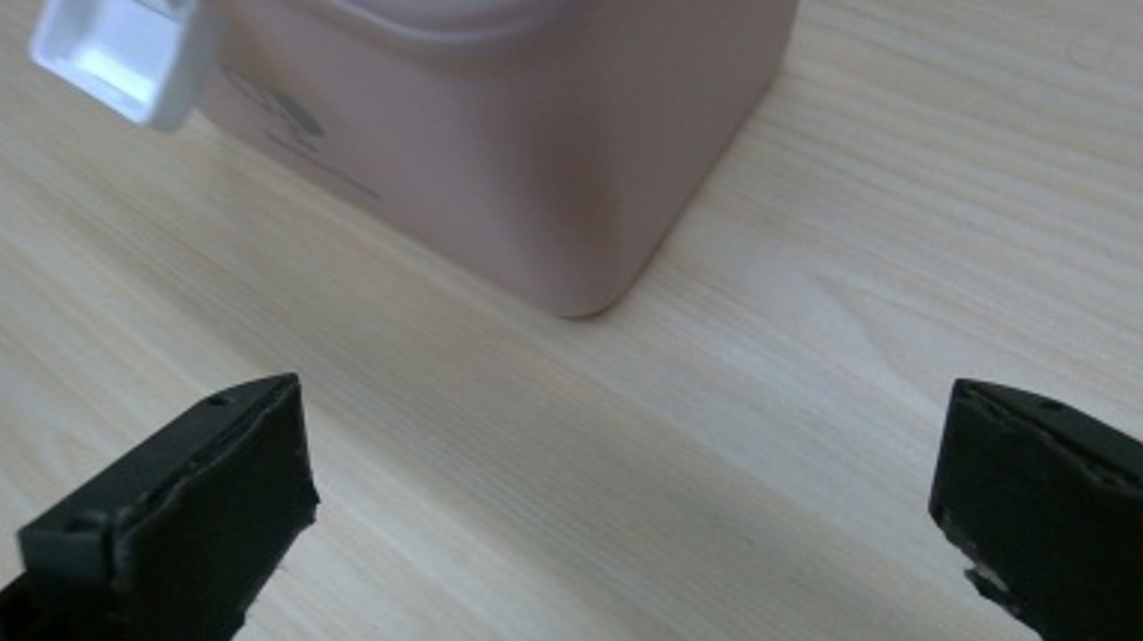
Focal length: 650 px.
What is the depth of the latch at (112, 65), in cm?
15.6
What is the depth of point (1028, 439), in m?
0.07
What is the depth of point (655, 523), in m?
0.19
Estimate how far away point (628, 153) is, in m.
0.17
